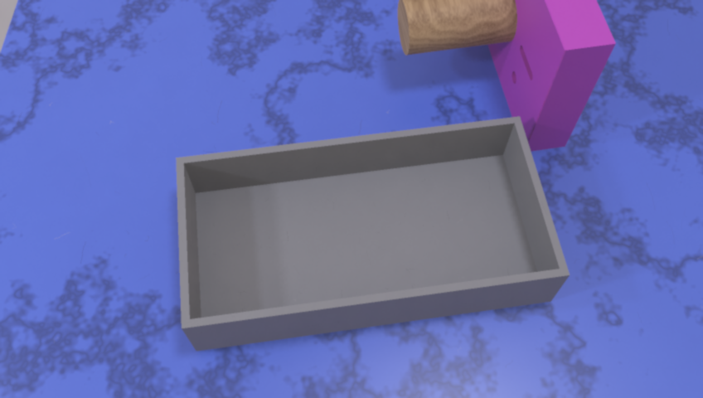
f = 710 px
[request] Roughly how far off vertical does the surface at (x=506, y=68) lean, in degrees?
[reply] 0
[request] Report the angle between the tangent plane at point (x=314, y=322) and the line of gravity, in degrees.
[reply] 0
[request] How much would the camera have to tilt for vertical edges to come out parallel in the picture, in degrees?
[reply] 61
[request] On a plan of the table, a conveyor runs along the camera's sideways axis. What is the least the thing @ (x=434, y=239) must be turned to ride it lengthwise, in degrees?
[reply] 8
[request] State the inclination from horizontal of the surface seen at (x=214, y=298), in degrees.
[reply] 0
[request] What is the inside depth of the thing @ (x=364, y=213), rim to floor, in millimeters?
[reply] 35
